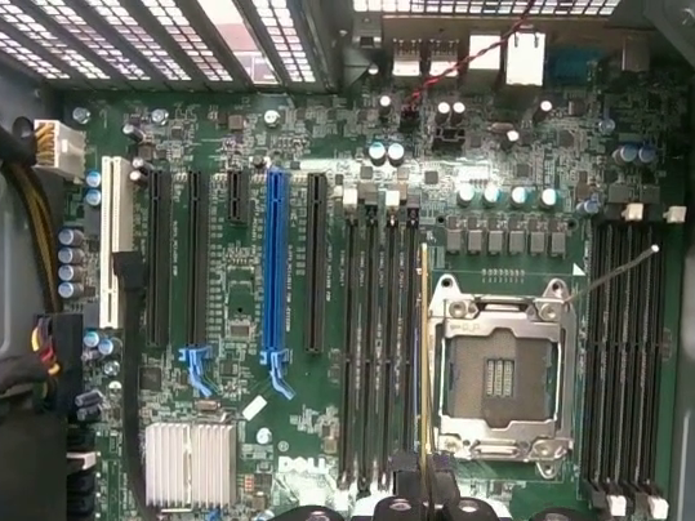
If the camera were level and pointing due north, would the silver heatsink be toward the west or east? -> west
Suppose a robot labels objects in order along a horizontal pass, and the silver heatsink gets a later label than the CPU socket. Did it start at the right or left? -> right
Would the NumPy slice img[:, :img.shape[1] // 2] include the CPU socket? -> no
